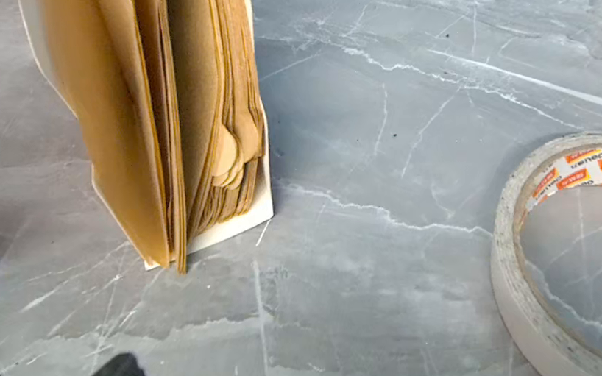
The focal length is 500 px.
How far away does the tape roll at (562,371) sit from the point where this was shot?
a. 0.276 m
b. 0.152 m
b. 0.152 m
Which of the spot at (570,359) and the spot at (442,261) is at the front, depth-wise?
a. the spot at (442,261)
b. the spot at (570,359)
b. the spot at (570,359)
Now find how far the spot at (600,246) is from the tape roll at (562,371).
a. 0.055 m
b. 0.030 m
a. 0.055 m
Which is the far one, the spot at (426,115) or the spot at (600,246)?
a. the spot at (600,246)
b. the spot at (426,115)
b. the spot at (426,115)
Which of the spot at (572,210) or the spot at (361,57) is the shorter distance from the camera?
a. the spot at (361,57)
b. the spot at (572,210)
b. the spot at (572,210)
Compute the depth of the spot at (585,15) in camera coordinates.
a. 0.514 m
b. 0.252 m
b. 0.252 m
Kindly provide the distance between the spot at (442,261) and the spot at (426,115).
a. 0.073 m
b. 0.036 m
c. 0.018 m
a. 0.073 m
